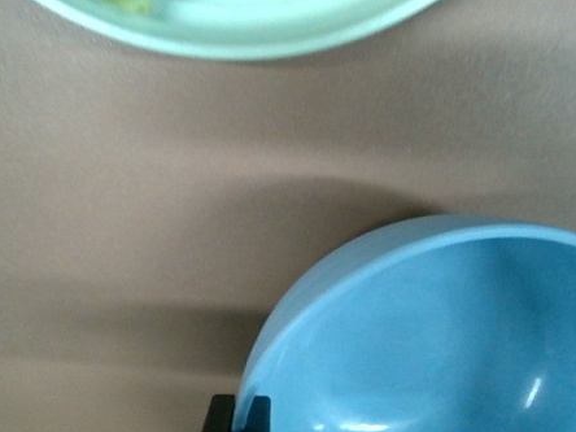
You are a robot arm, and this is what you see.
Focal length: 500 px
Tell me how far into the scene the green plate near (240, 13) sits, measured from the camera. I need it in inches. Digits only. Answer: 5.9
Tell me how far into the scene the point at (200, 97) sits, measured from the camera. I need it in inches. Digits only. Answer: 6.7
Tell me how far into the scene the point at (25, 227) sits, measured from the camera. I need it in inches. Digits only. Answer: 7.1
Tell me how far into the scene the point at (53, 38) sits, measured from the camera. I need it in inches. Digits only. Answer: 6.4
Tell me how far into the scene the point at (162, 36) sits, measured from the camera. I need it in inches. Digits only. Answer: 5.5
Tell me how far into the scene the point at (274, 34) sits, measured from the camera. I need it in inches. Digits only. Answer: 5.7
